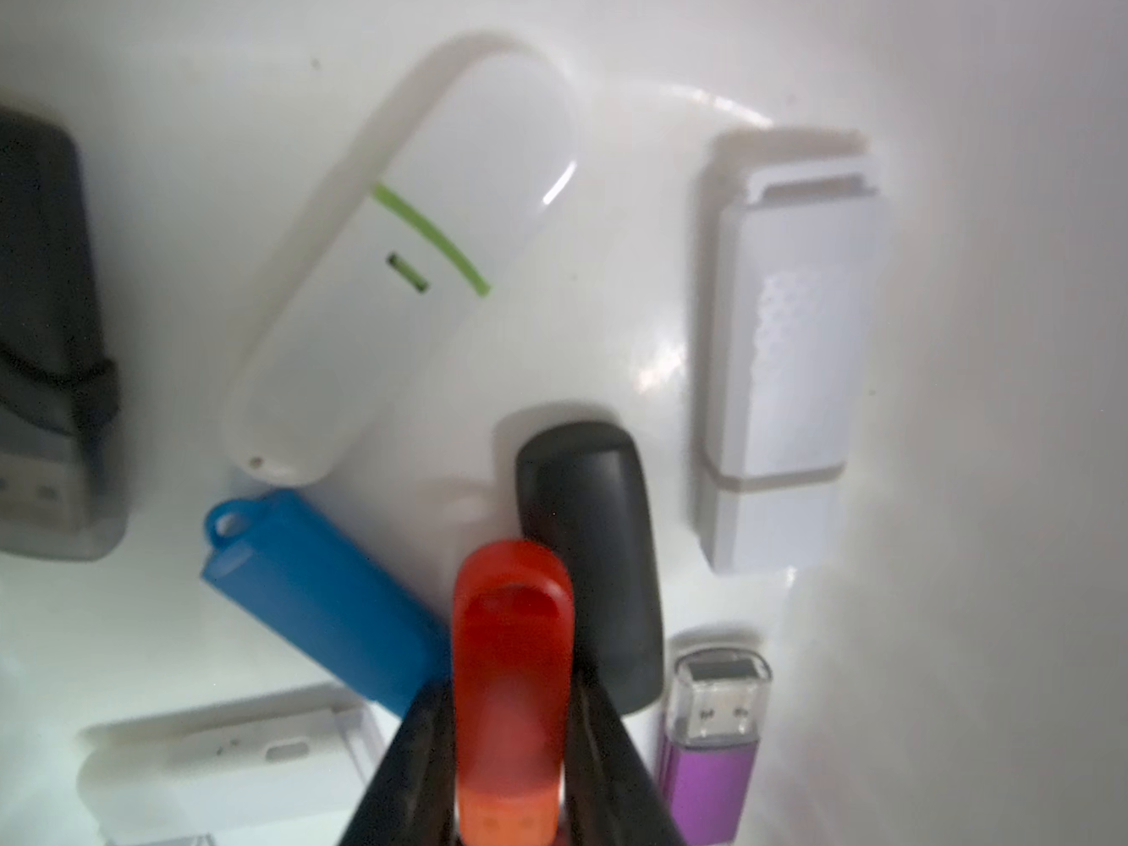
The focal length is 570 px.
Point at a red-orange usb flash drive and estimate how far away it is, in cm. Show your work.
Position in the image: (509, 653)
Edges: (454, 700), (569, 700)
Size in the image = 569 − 454 = 115 px
Physical size ≈ 1.7 cm
Depth = focal length × physical size ÷ size in the image = 570 × 1.7 ÷ 115 = 8.4 cm
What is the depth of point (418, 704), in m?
0.087
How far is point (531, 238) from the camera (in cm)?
6.9
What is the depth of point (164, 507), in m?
0.088
